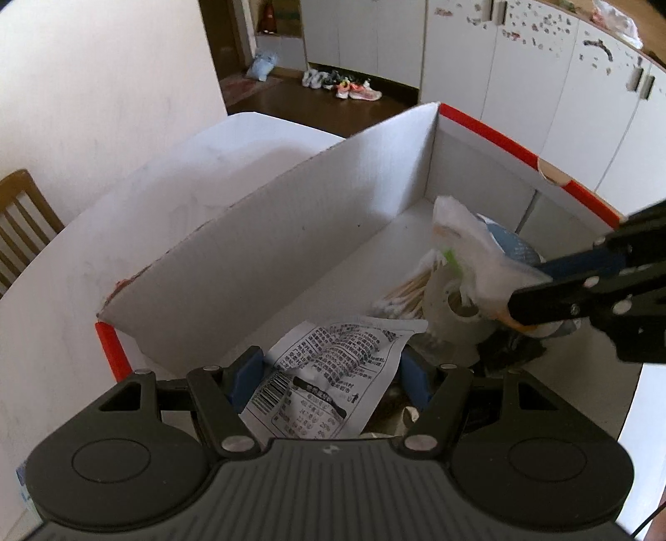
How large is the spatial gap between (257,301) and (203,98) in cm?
90.4

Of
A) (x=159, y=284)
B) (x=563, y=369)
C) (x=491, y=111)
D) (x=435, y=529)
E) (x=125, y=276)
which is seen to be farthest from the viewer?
(x=491, y=111)

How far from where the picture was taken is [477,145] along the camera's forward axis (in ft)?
0.65

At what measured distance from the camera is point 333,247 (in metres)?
0.23

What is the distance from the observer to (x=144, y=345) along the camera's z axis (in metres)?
0.14

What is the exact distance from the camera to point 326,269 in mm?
235

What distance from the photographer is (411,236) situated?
25.4 centimetres

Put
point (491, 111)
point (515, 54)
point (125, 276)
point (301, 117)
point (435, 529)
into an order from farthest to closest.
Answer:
1. point (301, 117)
2. point (491, 111)
3. point (515, 54)
4. point (125, 276)
5. point (435, 529)

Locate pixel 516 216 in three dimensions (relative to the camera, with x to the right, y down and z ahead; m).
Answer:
(0.150, -0.052, 0.220)

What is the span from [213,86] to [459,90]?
128.5 centimetres

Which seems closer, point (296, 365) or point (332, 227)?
point (296, 365)

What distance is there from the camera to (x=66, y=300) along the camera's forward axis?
9.66 inches

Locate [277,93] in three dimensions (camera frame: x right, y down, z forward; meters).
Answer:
(-0.399, -1.390, 2.015)

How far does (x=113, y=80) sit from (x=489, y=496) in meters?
0.99

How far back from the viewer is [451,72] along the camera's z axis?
4.360 feet

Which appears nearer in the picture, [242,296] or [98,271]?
[242,296]

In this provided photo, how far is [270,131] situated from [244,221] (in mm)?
275

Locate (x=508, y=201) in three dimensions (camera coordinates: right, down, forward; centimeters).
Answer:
(13.9, -6.2, 21.3)

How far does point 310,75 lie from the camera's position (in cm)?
196.1

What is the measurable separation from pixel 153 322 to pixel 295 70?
2.57 m

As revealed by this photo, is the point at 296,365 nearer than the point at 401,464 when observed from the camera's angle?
No

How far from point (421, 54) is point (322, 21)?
743mm

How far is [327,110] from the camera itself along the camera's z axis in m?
1.82
